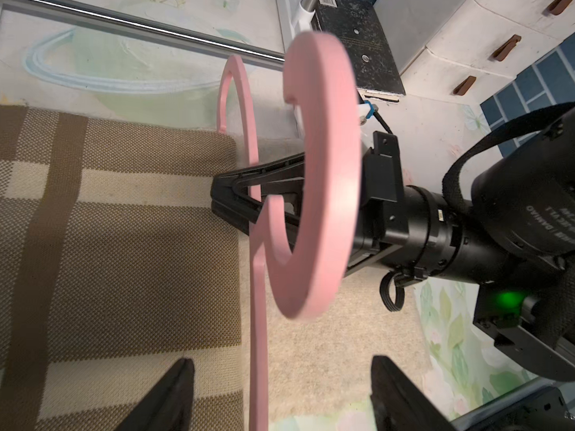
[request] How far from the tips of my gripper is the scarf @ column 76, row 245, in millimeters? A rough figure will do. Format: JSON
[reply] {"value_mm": 196}
